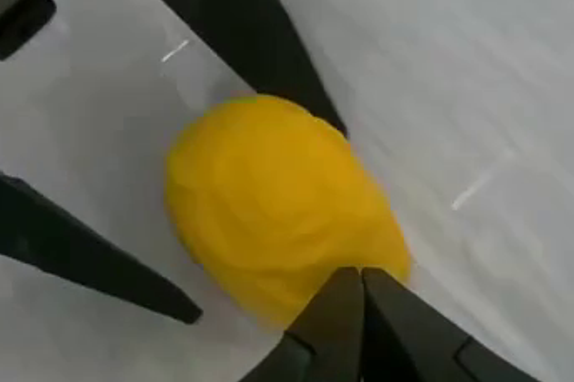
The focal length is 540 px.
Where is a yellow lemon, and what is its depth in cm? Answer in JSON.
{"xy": [282, 217], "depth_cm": 11.0}
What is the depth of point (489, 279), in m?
0.144
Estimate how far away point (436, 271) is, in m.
0.147
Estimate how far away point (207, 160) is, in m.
0.115
